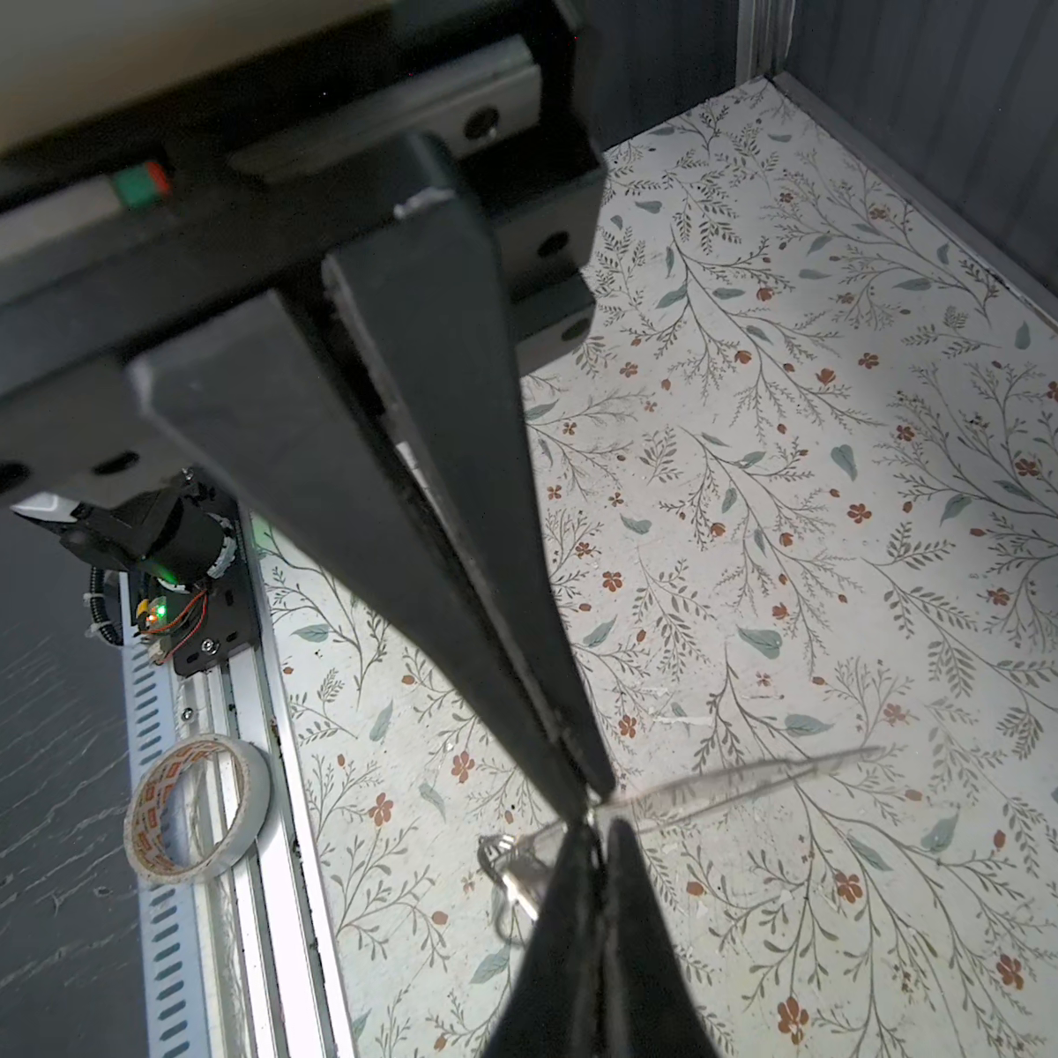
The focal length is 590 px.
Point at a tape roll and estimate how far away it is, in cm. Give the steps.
Location: (152, 861)
Opposite edges: (128, 810), (267, 810)
Apparent span = 267 - 128 = 139 px
Real span ≈ 10.0 cm
Distance = focal length * real span / apparent span = 590 * 10.0 / 139 = 42.4 cm
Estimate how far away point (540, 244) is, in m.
0.110
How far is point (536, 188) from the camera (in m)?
0.099
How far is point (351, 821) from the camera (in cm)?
42.4
